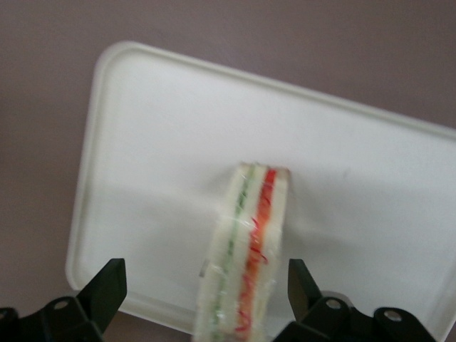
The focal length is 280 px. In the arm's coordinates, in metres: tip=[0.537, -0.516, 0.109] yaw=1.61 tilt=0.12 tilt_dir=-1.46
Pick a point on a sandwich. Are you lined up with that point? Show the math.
Sandwich: at (249, 242)
Going straight down, the gripper lands at: (220, 232)
Gap right in the image ≈ 0.022 m
Gap up in the image ≈ -0.005 m
Image right, in the arm's axes = (cos(yaw), sin(yaw)) = (cos(1.61), sin(1.61)) = (-0.039, 0.999)
Image up, in the arm's axes = (-sin(yaw), cos(yaw)) = (-0.999, -0.039)
Move = gap right * image right + gap up * image up = 0.022 * (-0.039, 0.999) + (-0.005) * (-0.999, -0.039) = (0.004, 0.022) m
Goal = tip + move = (0.537, -0.516) + (0.004, 0.022) = (0.541, -0.494) m
Distance to move = sqrt(0.004^2 + 0.022^2) = 0.022 m
Lined up (within 0.02 m)? 0.022 >= 0.02, so no
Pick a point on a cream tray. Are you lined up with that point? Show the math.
Cream tray: at (163, 142)
Going straight down, the gripper lands at: (220, 232)
Gap right in the image ≈ -0.061 m
Gap up in the image ≈ 0.065 m
Image right, in the arm's axes = (cos(yaw), sin(yaw)) = (cos(1.61), sin(1.61)) = (-0.039, 0.999)
Image up, in the arm's axes = (-sin(yaw), cos(yaw)) = (-0.999, -0.039)
Move = gap right * image right + gap up * image up = -0.061 * (-0.039, 0.999) + 0.065 * (-0.999, -0.039) = (-0.063, -0.063) m
Goal = tip + move = (0.537, -0.516) + (-0.063, -0.063) = (0.474, -0.579) m
Distance to move = sqrt((-0.063)^2 + (-0.063)^2) = 0.089 m
Lined up (within 0.02 m)? 0.089 >= 0.02, so no
